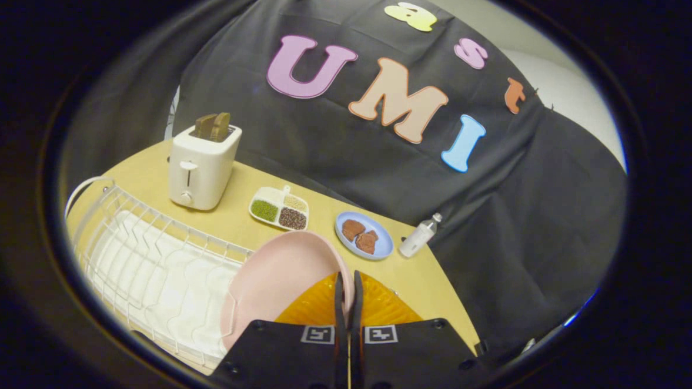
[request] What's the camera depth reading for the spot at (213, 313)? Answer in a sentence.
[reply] The picture puts the spot at (213, 313) at a depth of 0.179 metres.
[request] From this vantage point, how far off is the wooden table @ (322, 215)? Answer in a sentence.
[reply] From where the picture was taken, the wooden table @ (322, 215) is about 0.610 metres away.
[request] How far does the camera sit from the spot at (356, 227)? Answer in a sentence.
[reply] Measured from the camera, the spot at (356, 227) is 0.609 metres away.
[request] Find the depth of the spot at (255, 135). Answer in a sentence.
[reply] From the viewpoint of this photo, the spot at (255, 135) is 0.706 metres away.
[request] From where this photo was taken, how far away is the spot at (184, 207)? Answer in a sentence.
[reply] In camera coordinates, the spot at (184, 207) has a depth of 0.346 metres.
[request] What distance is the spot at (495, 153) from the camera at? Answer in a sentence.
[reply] The camera is separated from the spot at (495, 153) by 0.793 metres.
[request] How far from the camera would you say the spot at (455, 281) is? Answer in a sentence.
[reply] In this image, the depth of the spot at (455, 281) is roughly 0.897 metres.
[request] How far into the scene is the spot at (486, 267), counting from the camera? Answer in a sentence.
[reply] Relative to the camera, the spot at (486, 267) sits at a depth of 0.771 metres.
